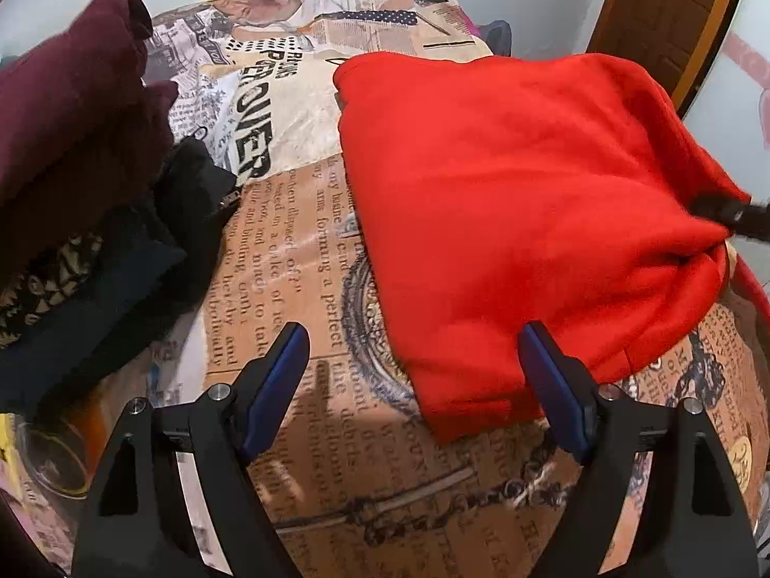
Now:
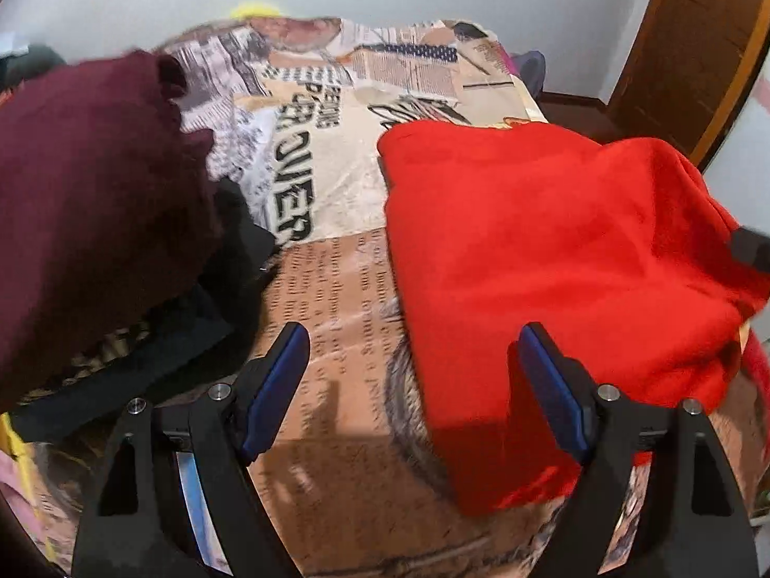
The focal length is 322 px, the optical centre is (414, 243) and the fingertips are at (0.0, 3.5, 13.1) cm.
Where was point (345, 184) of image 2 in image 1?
[301, 120]
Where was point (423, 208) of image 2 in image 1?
[378, 126]
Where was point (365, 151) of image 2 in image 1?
[322, 91]
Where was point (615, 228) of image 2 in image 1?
[578, 128]
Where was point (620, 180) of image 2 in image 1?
[580, 87]
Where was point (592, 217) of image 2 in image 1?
[553, 120]
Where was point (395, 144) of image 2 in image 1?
[350, 74]
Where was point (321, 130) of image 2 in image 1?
[279, 80]
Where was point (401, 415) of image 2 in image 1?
[361, 330]
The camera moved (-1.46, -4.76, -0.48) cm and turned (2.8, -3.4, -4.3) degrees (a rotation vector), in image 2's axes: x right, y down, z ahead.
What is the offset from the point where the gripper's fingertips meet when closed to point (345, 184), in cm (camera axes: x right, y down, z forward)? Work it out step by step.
Match in image 1: (301, 120)
Lens distortion: too large to triangulate
Depth by eye ~ 25.9 cm
Right of the camera ~ -5.7 cm
Down from the camera ~ -4.9 cm
From the fingertips = (right, down, depth) - fingertips = (-5.7, -4.9, 25.9) - (0.0, 3.5, 13.1) = (-5.7, -8.4, 12.8) cm
Between the fingers? no
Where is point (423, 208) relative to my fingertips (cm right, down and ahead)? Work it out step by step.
Match in image 1: (378, 126)
Lens distortion: too large to triangulate
Depth by eye ~ 18.4 cm
Right of the camera = (x - centre x) * depth / focal length = (423 - 414) * 18.4 / 322 = 0.5 cm
Down from the camera = (y - centre y) * depth / focal length = (208 - 243) * 18.4 / 322 = -2.0 cm
From the fingertips = (right, down, depth) - fingertips = (0.5, -2.0, 18.4) - (0.0, 3.5, 13.1) = (0.5, -5.5, 5.3) cm
Between the fingers? no
